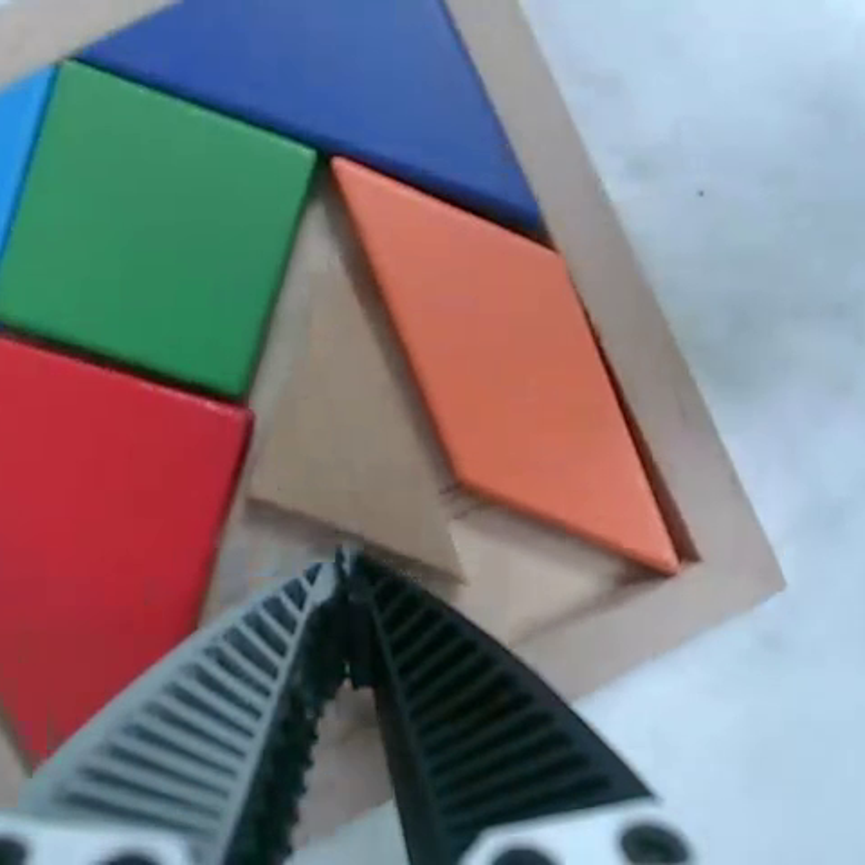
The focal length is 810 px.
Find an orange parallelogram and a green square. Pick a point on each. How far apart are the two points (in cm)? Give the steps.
Orange parallelogram: at (510, 386), depth ≈ 11.7 cm
Green square: at (150, 224), depth ≈ 11.3 cm
Difference across the image ≈ 5.5 cm
Depth difference = 11.7 - 11.3 = 0.4 cm
Straight-line distance = √(difference across the image² + depth difference²) = √(5.5² + 0.4²) = 5.5 cm
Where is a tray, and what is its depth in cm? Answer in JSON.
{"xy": [664, 424], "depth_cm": 12.1}
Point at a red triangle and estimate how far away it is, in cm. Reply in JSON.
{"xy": [35, 523], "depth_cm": 11.8}
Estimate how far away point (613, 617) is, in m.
0.122
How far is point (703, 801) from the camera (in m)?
0.129
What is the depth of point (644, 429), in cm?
12.1
